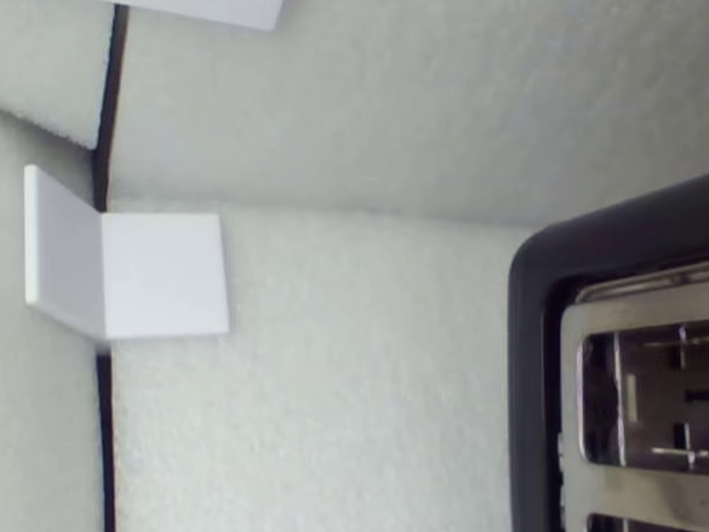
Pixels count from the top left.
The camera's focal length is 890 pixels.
- lens-to-spot at pixel (388, 313) distance: 48 cm
- depth of the spot at pixel (249, 510): 42 cm
- estimated depth of the spot at pixel (126, 242): 45 cm
